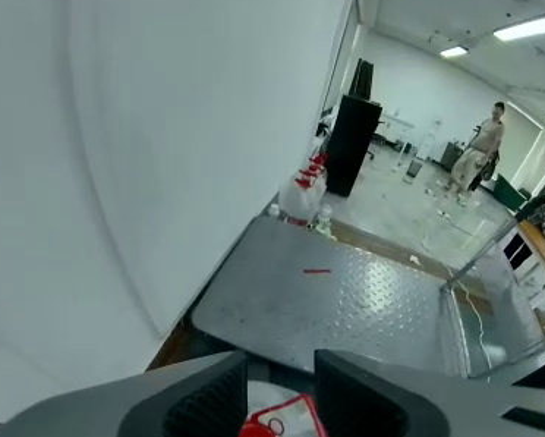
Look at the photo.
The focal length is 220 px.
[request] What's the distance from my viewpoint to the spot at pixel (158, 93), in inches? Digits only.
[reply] 13.4
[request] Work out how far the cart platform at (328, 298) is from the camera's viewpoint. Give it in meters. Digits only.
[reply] 0.761
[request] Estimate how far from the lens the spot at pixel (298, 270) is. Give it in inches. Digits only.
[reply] 33.4
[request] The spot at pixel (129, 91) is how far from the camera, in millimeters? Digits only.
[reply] 286
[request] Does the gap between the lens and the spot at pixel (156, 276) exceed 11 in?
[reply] Yes
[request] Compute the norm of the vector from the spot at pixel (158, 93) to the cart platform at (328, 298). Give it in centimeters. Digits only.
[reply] 77.7
